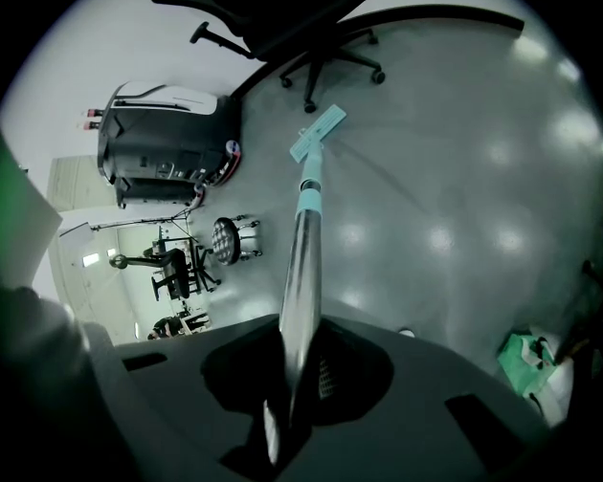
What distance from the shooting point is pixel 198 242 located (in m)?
1.856

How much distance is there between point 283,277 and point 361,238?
0.552 meters

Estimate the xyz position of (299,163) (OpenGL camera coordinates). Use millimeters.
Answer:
(-14, 436, -746)

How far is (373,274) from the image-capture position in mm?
605

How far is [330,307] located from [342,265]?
0.860 ft

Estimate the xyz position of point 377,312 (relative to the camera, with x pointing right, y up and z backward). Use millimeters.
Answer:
(367, -345, -607)

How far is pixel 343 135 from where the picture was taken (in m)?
0.589

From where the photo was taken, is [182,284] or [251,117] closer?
[251,117]

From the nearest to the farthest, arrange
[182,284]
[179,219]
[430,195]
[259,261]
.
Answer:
1. [430,195]
2. [259,261]
3. [182,284]
4. [179,219]

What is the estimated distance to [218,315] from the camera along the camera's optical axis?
6.120 feet

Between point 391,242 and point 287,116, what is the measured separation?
952 millimetres

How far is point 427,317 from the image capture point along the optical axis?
0.474 metres

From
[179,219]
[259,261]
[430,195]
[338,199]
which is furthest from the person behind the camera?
[179,219]

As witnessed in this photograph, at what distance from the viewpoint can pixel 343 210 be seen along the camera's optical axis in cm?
65.0

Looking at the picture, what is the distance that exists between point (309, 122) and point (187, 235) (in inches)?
100.88

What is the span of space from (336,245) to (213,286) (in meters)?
1.815

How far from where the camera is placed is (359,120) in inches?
20.89

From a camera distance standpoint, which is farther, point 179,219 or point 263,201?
point 179,219

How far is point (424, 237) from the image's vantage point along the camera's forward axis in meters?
0.470

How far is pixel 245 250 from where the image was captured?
44.68 inches

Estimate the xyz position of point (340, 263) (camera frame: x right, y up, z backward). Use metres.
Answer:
(0.191, -0.111, -0.692)

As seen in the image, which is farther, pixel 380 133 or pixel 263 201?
pixel 263 201

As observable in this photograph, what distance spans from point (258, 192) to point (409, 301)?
1.080 metres
